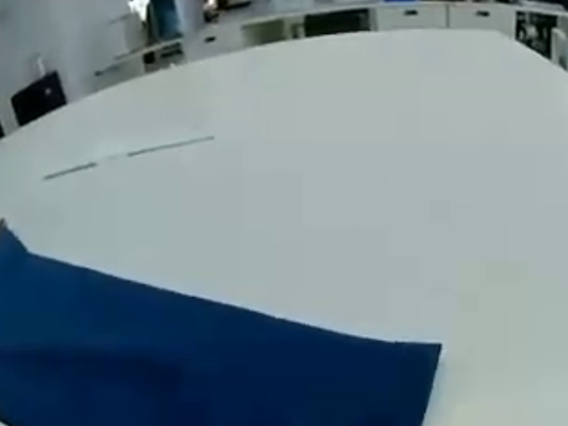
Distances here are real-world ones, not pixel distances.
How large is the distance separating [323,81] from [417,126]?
0.711 ft

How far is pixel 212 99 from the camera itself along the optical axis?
21.23 inches

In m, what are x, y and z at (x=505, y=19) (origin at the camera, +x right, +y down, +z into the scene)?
(1.135, -1.155, 1.713)

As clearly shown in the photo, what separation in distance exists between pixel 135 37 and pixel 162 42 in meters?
0.321

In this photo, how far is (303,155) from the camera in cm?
30.3

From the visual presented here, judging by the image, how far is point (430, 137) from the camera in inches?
11.41

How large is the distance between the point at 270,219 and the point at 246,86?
1.221 ft

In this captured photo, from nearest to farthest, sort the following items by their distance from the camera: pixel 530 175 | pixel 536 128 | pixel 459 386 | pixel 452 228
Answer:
pixel 459 386
pixel 452 228
pixel 530 175
pixel 536 128

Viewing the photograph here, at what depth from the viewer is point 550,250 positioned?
15.9 centimetres

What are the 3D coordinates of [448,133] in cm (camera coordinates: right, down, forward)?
(13.1, -6.8, 29.1)

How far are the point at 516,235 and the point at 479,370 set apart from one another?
0.290ft

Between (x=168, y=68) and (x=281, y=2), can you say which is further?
(x=281, y=2)

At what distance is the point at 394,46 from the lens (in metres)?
0.644

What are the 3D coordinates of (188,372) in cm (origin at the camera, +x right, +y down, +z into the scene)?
(-4.3, 6.4, 15.0)

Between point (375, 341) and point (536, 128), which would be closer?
point (375, 341)

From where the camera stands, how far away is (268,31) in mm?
2554

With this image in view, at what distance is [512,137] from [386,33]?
612 millimetres

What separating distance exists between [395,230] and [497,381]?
10.3cm

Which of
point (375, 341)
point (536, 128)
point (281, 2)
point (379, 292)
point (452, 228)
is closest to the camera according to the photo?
point (375, 341)

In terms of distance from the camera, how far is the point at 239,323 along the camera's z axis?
0.554ft

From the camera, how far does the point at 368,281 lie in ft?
0.569

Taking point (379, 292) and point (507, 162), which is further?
point (507, 162)

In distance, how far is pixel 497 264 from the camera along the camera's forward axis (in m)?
0.160
